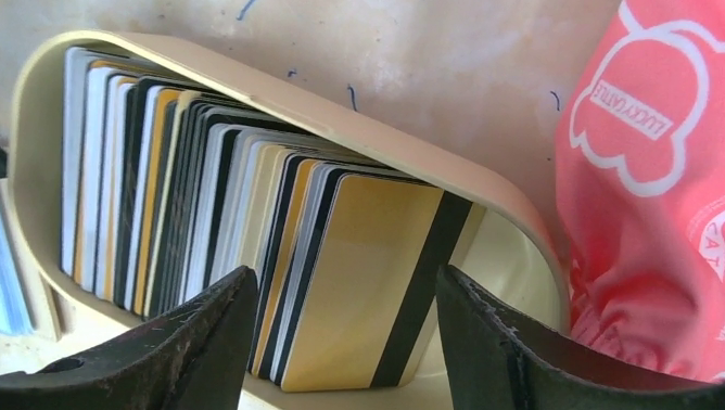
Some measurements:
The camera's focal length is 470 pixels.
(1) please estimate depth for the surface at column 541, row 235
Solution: 122 mm
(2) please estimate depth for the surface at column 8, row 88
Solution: 205 mm
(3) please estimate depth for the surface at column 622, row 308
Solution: 132 mm
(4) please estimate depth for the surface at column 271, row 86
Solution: 149 mm
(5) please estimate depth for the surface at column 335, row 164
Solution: 137 mm
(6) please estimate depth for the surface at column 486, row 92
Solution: 153 mm
